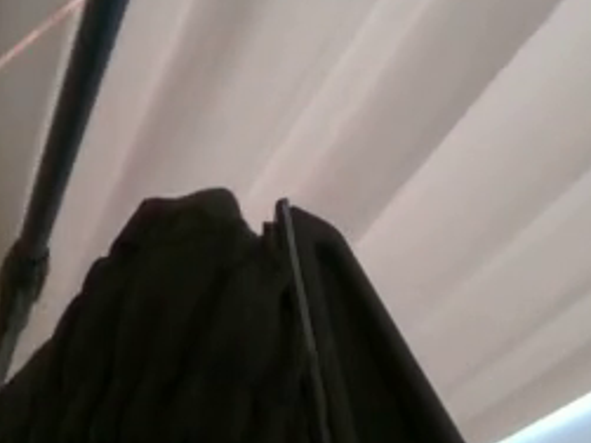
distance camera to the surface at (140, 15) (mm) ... 677
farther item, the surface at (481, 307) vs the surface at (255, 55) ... surface at (481, 307)
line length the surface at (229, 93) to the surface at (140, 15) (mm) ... 117
